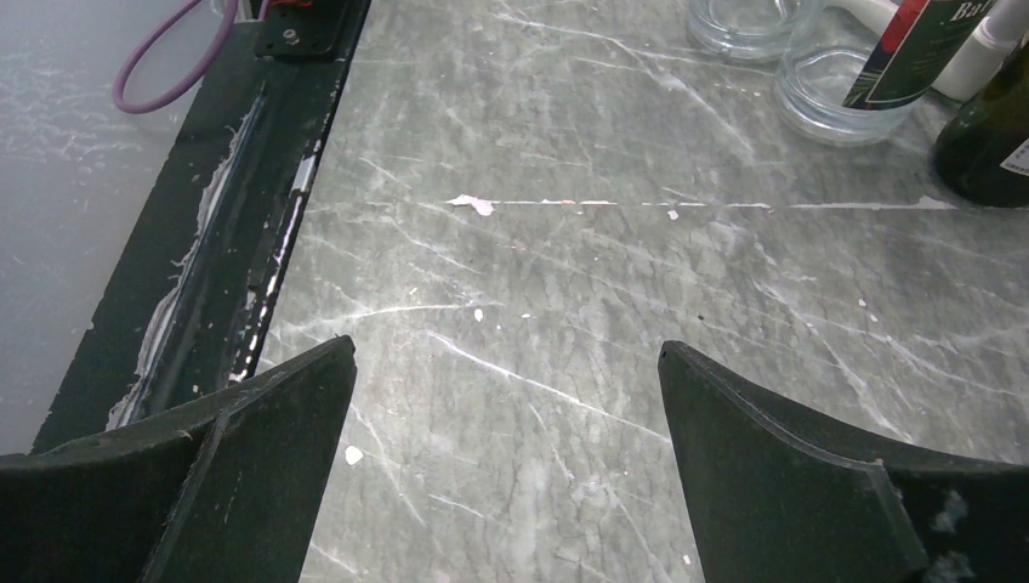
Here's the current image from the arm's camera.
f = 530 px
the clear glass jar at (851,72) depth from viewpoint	381 mm
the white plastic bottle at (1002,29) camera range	322 mm
